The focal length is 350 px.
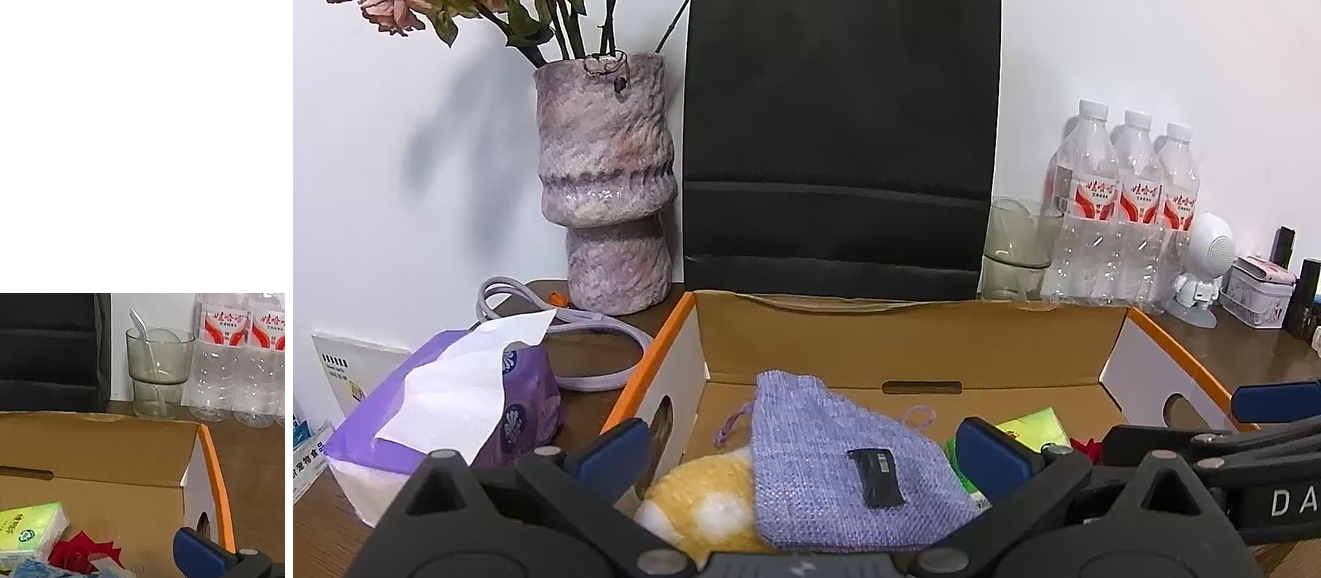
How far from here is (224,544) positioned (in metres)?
0.182

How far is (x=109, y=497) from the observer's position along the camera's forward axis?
313 mm

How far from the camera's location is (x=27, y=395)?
390mm

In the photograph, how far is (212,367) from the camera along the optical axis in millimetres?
428

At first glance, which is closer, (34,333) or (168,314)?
(34,333)

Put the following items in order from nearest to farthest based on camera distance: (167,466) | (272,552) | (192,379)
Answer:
(272,552) < (167,466) < (192,379)

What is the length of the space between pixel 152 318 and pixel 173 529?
29.1 cm

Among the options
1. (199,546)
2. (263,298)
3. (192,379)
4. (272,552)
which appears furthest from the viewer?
(192,379)

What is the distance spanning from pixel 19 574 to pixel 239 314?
1.197ft

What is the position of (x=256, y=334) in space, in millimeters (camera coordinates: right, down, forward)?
(146, -122, 402)

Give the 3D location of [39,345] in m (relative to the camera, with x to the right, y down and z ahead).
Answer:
(-0.110, -0.100, 0.359)

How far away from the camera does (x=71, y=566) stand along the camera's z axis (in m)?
0.202

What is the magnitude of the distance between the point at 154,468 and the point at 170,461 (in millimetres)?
17

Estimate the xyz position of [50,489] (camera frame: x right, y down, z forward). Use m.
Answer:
(-0.086, 0.051, 0.316)

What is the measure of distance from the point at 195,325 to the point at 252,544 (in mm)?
280

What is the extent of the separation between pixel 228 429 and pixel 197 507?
21.5 centimetres

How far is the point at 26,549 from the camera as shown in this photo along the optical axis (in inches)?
7.92

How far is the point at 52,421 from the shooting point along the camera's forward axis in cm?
29.9

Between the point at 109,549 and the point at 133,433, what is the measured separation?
11.1cm

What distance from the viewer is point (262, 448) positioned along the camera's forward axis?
0.420 m

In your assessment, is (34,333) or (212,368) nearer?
(34,333)

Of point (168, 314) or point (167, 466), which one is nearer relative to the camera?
point (167, 466)

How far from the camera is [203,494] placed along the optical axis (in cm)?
25.1
